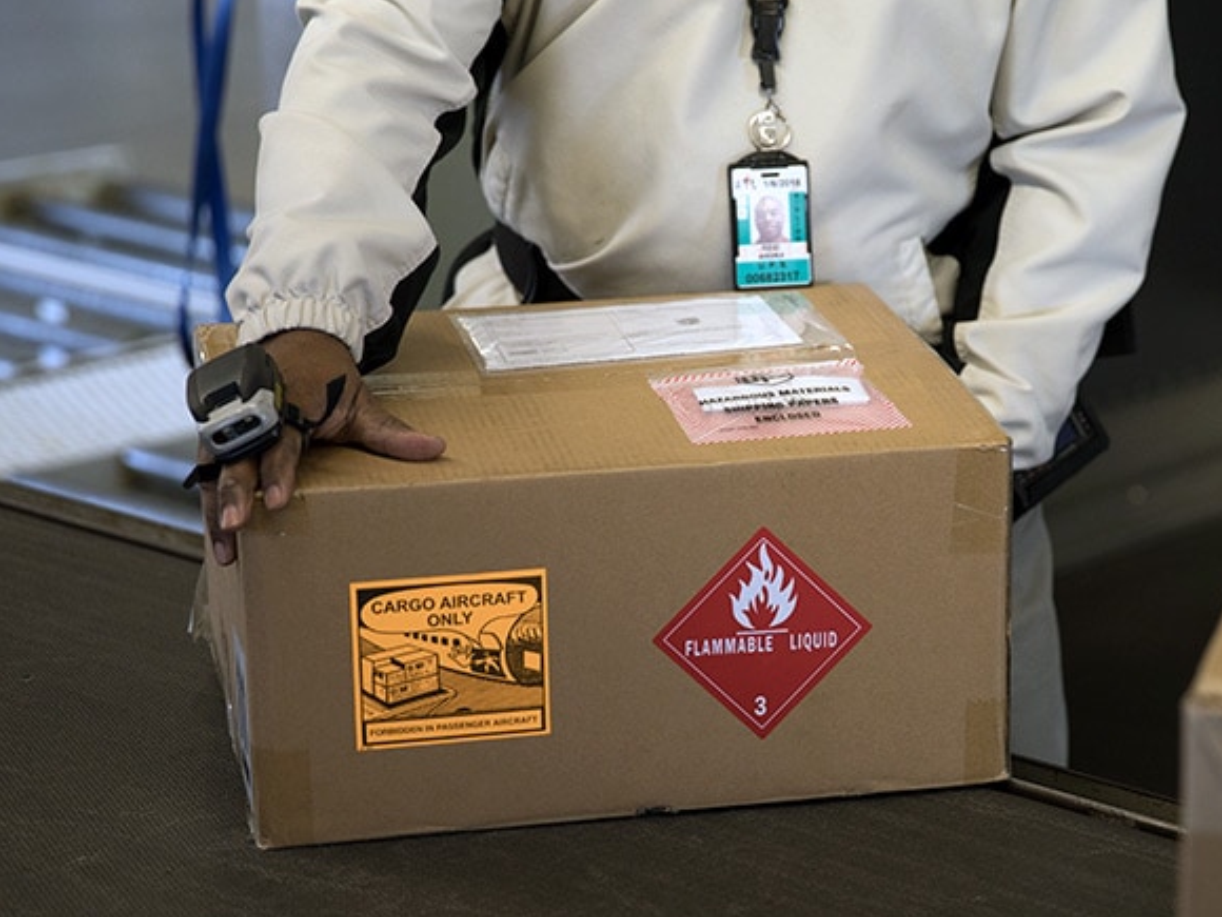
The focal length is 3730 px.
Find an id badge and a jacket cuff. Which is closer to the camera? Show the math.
Id badge: pixel (772, 222), depth ~ 288.4 cm
Jacket cuff: pixel (302, 319), depth ~ 253.0 cm
Compare the depths: 253.0 < 288.4
Answer: jacket cuff
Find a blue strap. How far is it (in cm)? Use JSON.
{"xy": [213, 104], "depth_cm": 431.9}
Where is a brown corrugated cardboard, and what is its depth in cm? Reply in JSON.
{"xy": [628, 584], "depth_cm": 240.4}
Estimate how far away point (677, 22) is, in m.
2.880
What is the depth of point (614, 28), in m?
2.888
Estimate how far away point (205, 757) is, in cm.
257.8
